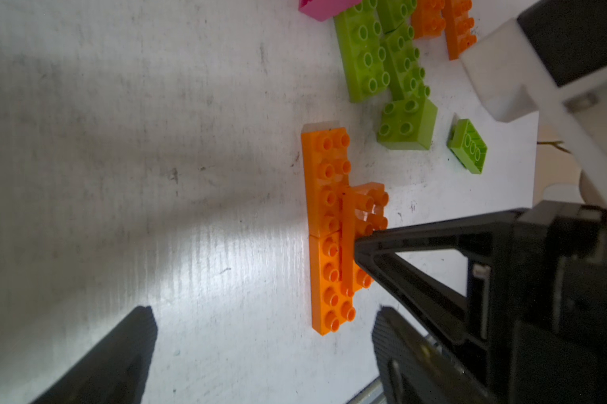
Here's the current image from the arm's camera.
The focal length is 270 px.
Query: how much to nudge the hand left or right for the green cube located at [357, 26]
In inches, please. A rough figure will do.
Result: It comes to 2 inches to the right.
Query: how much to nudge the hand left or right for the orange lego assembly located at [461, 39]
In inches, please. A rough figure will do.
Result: It comes to 7 inches to the right.
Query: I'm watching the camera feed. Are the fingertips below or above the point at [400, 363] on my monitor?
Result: The fingertips appear above the point at [400, 363] in the shot.
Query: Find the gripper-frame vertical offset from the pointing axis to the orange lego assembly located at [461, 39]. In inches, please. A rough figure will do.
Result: The TCP, moving up or down in the gripper's frame to center on the orange lego assembly located at [461, 39], needs to go 3 inches up.
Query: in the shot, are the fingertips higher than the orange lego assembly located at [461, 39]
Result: No.
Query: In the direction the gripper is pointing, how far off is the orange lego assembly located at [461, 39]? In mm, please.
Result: 219 millimetres from the fingertips.
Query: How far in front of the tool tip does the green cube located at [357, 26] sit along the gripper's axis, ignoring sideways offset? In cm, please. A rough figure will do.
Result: The green cube located at [357, 26] is 13 centimetres ahead.
